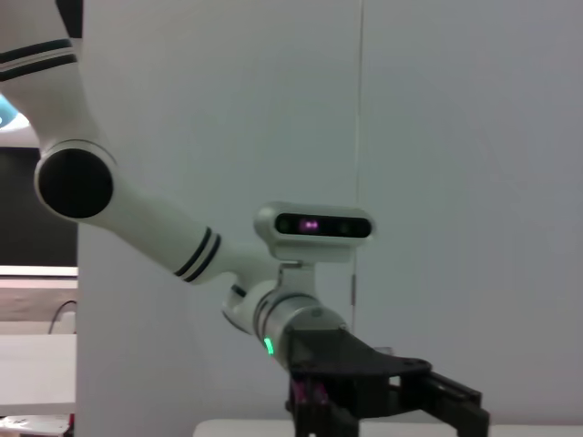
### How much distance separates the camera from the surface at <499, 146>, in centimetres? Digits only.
78.0

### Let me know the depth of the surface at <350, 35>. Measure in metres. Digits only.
0.767

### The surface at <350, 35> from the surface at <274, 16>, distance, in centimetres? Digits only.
10.7

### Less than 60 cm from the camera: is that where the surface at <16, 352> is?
no

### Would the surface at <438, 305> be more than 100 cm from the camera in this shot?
no

